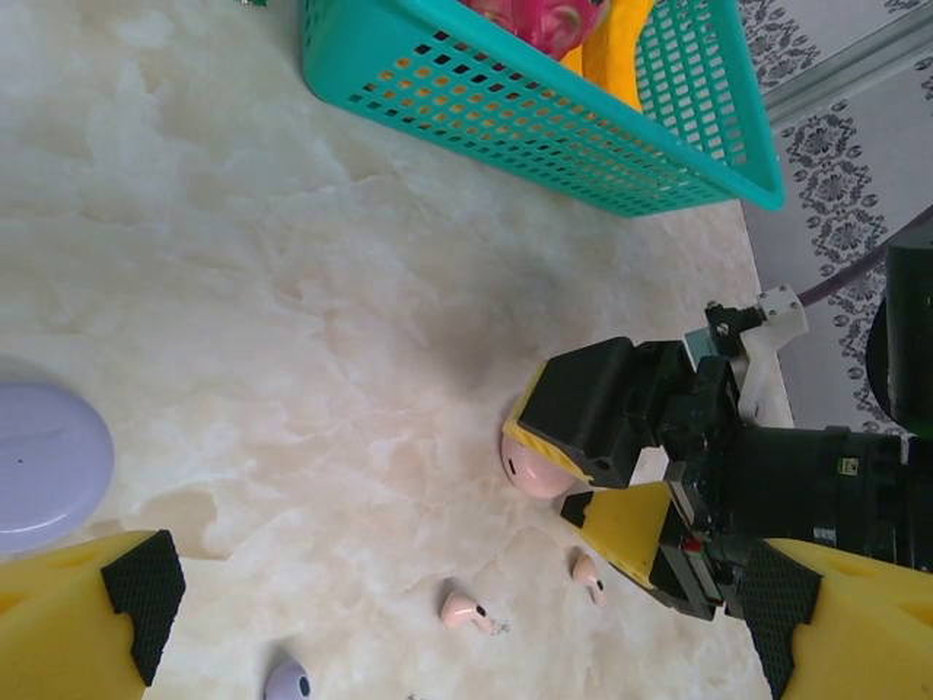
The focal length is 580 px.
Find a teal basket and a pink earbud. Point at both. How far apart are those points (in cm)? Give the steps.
Teal basket: at (426, 69), depth: about 25.1 cm
Pink earbud: at (461, 608), depth: about 25.6 cm
Difference across the image: about 24.0 cm
Depth difference = 25.6 - 25.1 = 0.5 cm
Total distance = sqrt(difference across the image^2 + depth difference^2) = sqrt(24.0^2 + 0.5^2) = 24.0 cm
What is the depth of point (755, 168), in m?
0.41
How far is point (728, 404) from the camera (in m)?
0.23
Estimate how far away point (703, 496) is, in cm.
20.3
